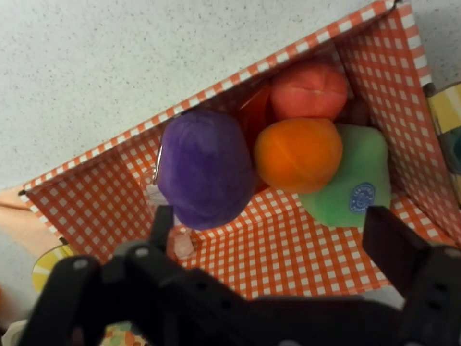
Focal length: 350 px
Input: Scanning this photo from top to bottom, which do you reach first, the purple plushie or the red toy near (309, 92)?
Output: the red toy
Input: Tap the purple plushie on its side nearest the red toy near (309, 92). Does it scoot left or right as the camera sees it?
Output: left
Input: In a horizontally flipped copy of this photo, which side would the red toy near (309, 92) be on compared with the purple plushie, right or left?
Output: left
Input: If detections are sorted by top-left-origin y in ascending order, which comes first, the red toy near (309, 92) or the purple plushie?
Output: the red toy
